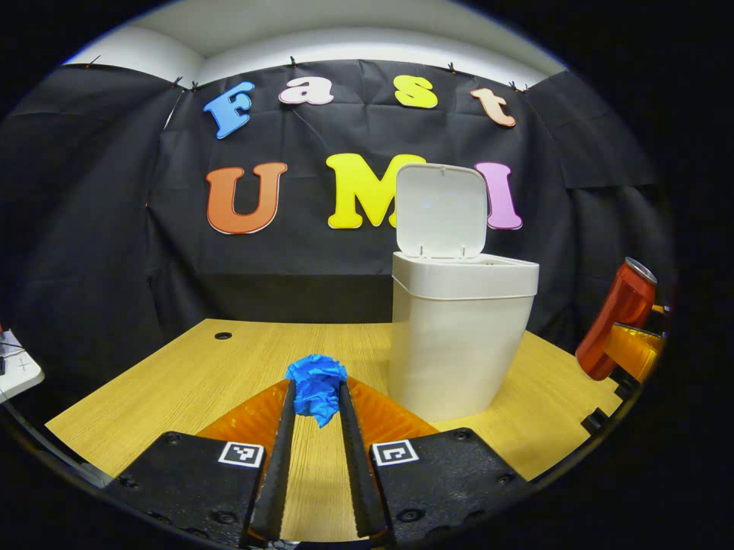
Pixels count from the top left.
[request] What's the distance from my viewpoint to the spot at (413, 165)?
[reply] 0.389 metres
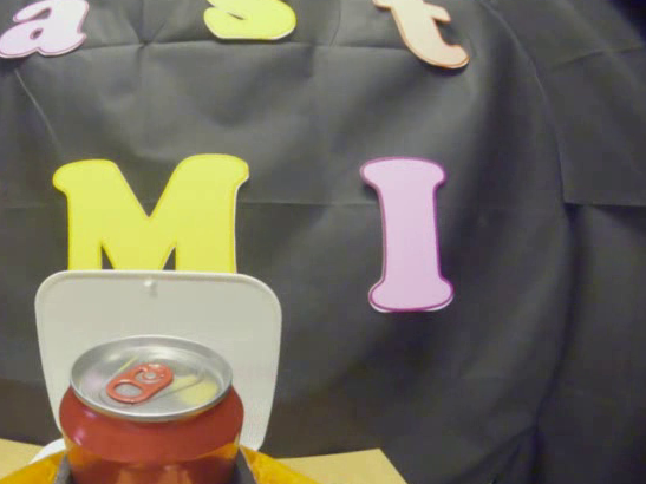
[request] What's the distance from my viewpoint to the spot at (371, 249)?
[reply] 0.669 metres
